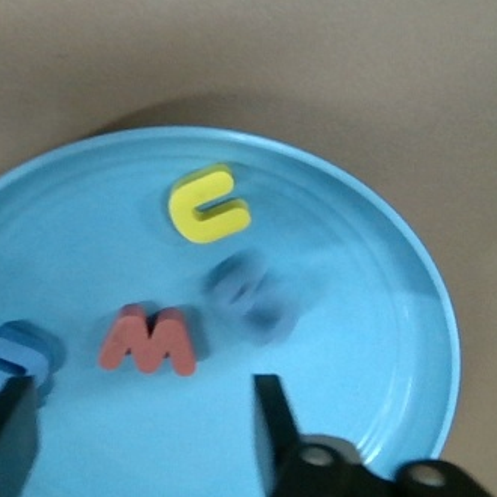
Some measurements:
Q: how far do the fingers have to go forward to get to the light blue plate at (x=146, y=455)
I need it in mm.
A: 65 millimetres
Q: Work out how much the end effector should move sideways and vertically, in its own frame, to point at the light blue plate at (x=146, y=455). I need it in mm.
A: left by 3 millimetres and down by 57 millimetres
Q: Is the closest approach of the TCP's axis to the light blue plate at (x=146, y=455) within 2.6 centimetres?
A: nope
